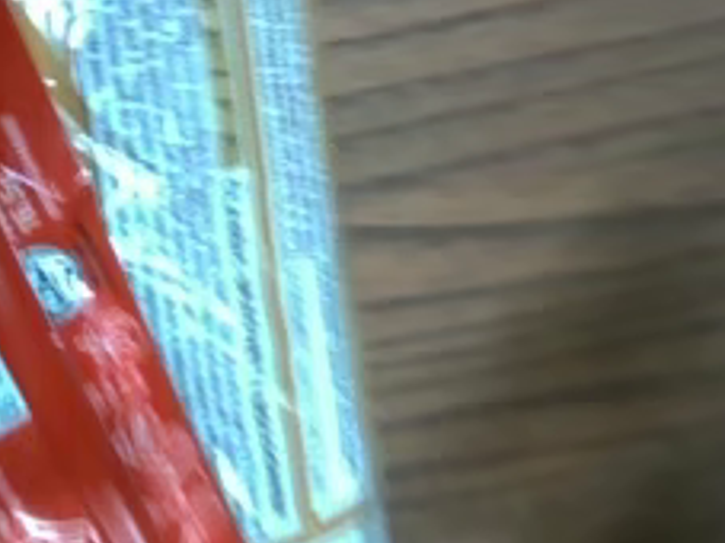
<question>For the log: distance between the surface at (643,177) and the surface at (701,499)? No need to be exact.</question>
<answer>About 7 centimeters apart.</answer>
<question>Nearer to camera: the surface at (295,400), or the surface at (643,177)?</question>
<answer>Going with the surface at (295,400).</answer>
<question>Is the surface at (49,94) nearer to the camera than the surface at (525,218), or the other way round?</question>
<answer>The surface at (49,94) is the nearer one.</answer>
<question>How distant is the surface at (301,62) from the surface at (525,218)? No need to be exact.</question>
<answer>Looks like 7 centimeters.</answer>
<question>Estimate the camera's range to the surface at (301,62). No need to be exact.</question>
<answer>13 centimeters.</answer>
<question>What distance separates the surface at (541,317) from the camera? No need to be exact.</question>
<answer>Around 19 centimeters.</answer>
